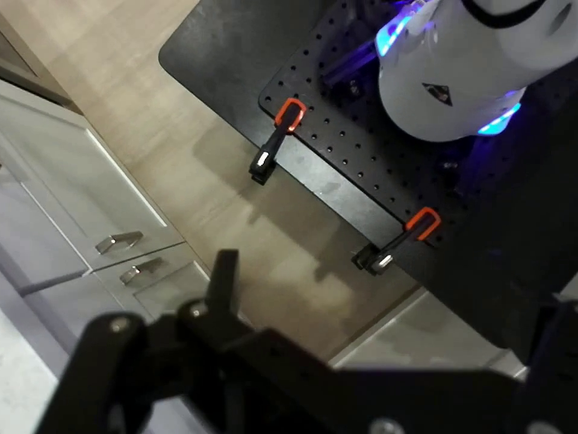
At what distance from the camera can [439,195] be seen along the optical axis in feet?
1.88

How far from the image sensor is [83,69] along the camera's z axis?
1.36 metres

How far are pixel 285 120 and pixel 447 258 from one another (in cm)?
27.5

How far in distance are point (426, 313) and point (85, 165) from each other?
88.0 cm

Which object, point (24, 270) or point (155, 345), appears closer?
point (155, 345)

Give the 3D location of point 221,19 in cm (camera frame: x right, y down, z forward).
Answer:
(-8.9, -26.0, 58.0)

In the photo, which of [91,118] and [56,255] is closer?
[56,255]

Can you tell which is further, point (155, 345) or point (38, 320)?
point (38, 320)

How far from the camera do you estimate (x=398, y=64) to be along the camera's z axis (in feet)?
1.60

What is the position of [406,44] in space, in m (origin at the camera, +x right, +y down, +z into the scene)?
(0.123, -0.181, 0.469)

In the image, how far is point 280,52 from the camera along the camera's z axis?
1.896 feet

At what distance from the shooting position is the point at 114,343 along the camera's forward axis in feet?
0.32

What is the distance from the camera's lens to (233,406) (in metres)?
0.10

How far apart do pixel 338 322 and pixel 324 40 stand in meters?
0.97

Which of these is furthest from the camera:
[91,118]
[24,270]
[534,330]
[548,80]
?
[91,118]

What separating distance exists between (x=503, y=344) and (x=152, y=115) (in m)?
1.16

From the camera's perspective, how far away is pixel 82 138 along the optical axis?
1.12 m

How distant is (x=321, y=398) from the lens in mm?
77

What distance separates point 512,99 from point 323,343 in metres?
1.04

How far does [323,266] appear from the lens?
136.6cm

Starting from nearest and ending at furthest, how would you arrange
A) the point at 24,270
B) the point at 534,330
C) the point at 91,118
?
the point at 534,330, the point at 24,270, the point at 91,118

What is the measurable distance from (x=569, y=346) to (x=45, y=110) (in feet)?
3.72

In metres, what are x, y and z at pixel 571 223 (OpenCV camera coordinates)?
(0.362, 0.009, 0.580)
